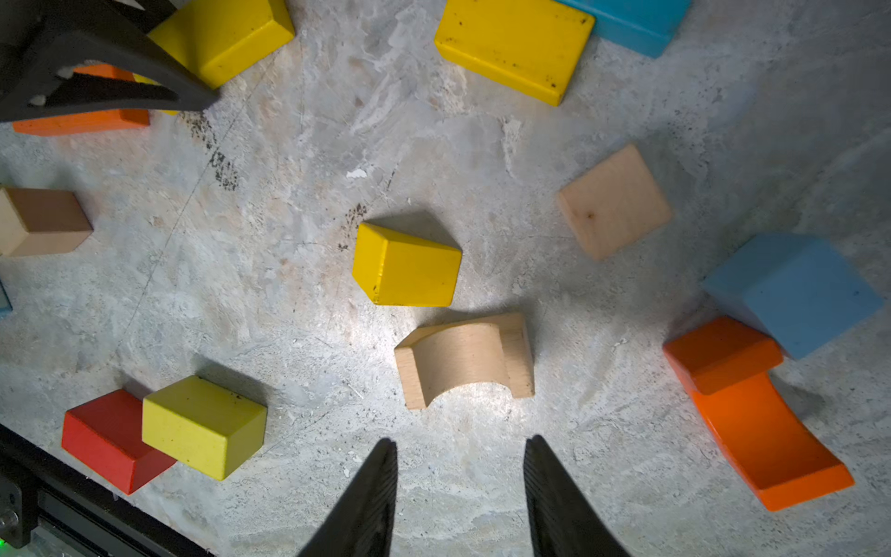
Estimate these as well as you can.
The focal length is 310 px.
**Question:** Which way is the long yellow block at 202,424 from the gripper, left or right?
**Answer:** left

**Question:** Report the distance the long yellow block at 202,424 lies ahead of the fingertips along the gripper's heading.
**Answer:** around 0.058 m

